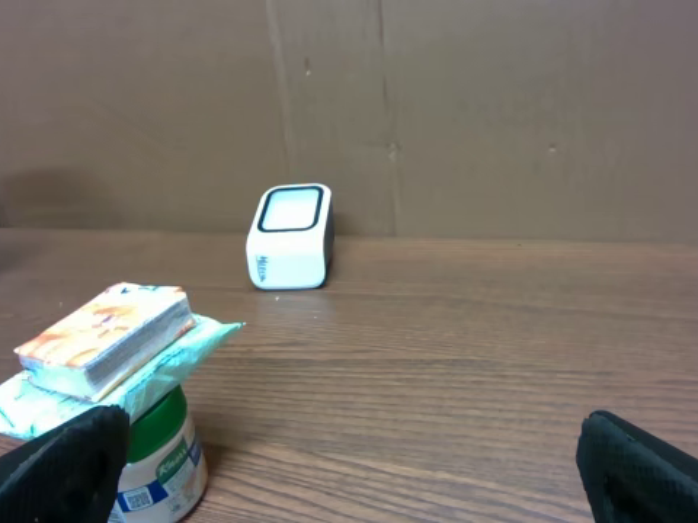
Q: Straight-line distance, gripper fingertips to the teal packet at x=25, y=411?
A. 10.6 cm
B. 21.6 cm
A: B. 21.6 cm
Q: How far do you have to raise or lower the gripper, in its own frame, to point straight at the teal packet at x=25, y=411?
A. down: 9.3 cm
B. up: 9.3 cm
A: A. down: 9.3 cm
